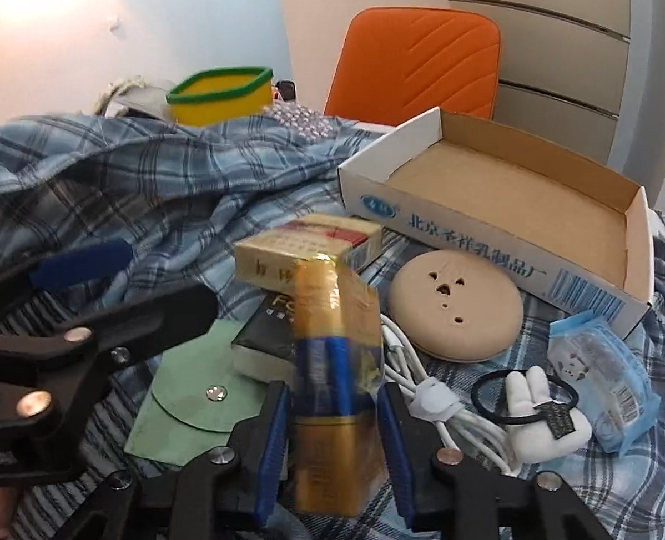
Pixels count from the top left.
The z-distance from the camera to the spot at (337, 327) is 10.3 cm.
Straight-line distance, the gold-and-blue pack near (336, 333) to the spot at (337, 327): 0.2 cm.
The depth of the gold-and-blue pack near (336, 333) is 10.2 cm.
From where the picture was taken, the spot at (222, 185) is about 27.2 cm away.
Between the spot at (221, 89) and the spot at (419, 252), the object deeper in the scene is the spot at (221, 89).
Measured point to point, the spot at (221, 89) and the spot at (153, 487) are 51.3 cm apart.
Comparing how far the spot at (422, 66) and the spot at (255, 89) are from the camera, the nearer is the spot at (255, 89).
